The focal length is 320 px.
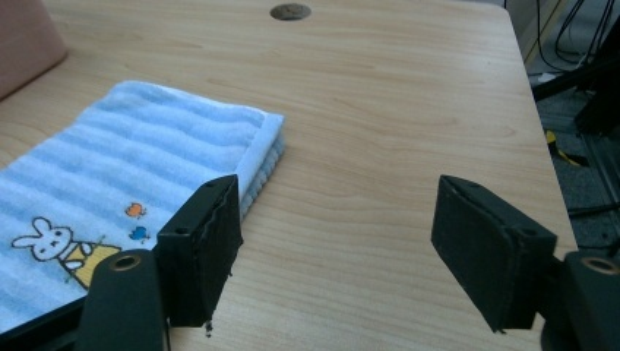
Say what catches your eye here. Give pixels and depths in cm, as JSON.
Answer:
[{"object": "towel", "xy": [132, 176], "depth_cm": 19.3}]

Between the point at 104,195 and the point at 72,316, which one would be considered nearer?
the point at 72,316

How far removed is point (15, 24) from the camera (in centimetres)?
26.2

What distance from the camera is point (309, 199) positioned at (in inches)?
7.81

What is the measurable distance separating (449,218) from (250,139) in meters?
0.14

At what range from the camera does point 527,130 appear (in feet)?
0.78

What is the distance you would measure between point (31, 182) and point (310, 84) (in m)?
0.21

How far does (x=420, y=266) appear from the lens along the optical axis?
0.17 meters

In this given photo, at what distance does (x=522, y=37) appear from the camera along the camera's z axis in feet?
4.17

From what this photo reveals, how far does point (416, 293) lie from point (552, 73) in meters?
1.58

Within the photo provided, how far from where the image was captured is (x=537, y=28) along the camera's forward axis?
1180mm

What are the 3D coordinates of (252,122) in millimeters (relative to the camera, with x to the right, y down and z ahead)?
(-37, -35, 209)

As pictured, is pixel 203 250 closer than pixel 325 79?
Yes

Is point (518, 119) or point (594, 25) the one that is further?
point (594, 25)

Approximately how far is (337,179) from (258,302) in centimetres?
9.0

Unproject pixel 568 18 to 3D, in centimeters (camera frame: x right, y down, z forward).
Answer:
(112.8, -68.4, 137.7)

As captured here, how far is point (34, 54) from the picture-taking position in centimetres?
28.2

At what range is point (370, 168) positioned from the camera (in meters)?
0.21
